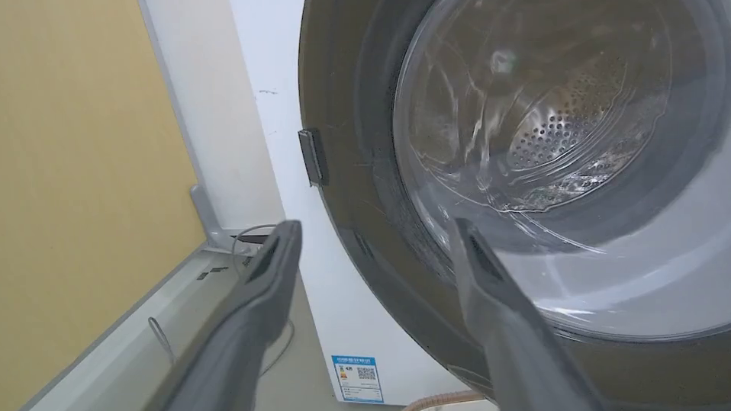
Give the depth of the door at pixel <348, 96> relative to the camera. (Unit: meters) I'd say 0.36 m.
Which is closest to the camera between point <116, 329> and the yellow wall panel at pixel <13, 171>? Pretty sure it's the yellow wall panel at pixel <13, 171>.
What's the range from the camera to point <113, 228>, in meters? It's 0.85 m away.
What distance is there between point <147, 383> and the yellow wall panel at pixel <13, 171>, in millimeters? roughly 482 mm
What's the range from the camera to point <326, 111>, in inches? About 15 in.
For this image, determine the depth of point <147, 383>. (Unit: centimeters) I'd say 79 cm.
